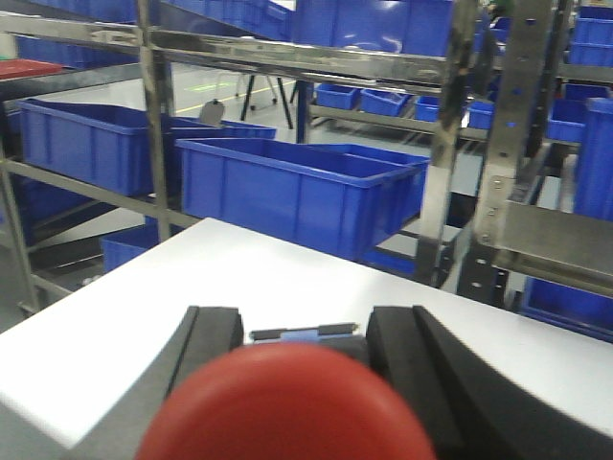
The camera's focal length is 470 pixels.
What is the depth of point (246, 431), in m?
0.07
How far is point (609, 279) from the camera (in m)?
0.63
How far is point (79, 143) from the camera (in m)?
1.21
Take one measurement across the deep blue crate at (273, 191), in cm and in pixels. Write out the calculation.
Physical span ≈ 51.1 cm
Endpoints: (183, 173), (401, 217)
Span in pixels = √((401 − 183)² + (217 − 173)²) = 222 px
